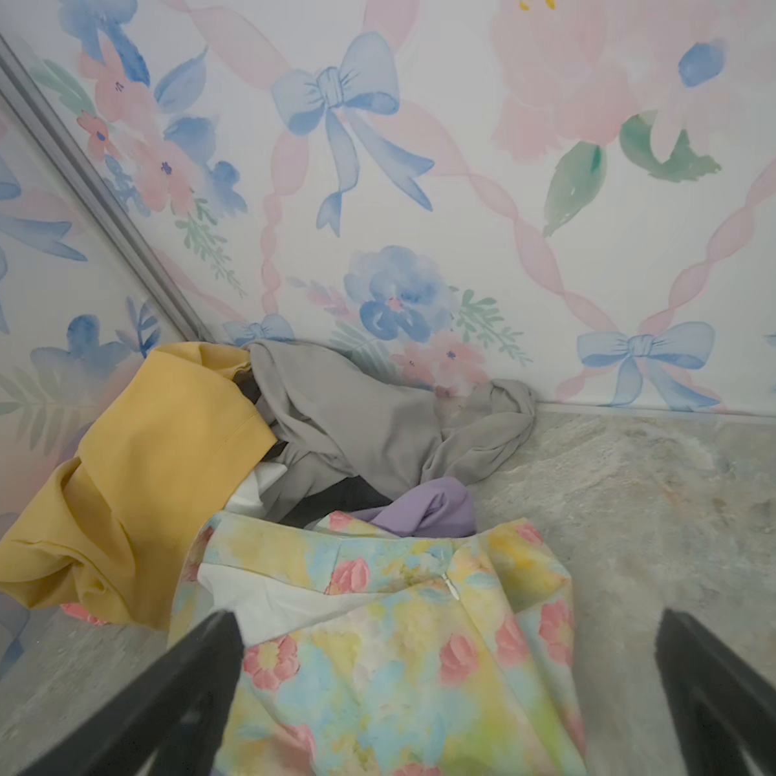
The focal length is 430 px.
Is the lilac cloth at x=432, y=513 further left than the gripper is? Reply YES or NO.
YES
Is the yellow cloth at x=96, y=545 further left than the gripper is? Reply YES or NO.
YES
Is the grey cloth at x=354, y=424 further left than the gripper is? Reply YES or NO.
YES
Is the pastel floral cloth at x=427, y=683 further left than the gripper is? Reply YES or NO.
YES
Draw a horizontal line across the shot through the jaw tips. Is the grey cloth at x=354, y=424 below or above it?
In the shot, the grey cloth at x=354, y=424 is above the jaw tips.
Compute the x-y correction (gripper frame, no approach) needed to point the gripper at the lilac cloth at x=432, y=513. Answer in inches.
You'd move 1 inch left and 8 inches down.
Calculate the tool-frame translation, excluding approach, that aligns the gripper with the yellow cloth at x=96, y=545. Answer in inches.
It's 13 inches left and 8 inches down.
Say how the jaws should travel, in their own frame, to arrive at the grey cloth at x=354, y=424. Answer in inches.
The gripper should go 4 inches left, 6 inches down and 14 inches forward.
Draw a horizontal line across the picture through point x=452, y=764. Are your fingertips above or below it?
The fingertips appear above point x=452, y=764 in the picture.
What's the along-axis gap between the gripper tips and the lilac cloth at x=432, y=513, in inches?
About 10 inches.
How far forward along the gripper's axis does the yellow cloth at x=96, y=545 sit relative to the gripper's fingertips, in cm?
That'd be 23 centimeters.
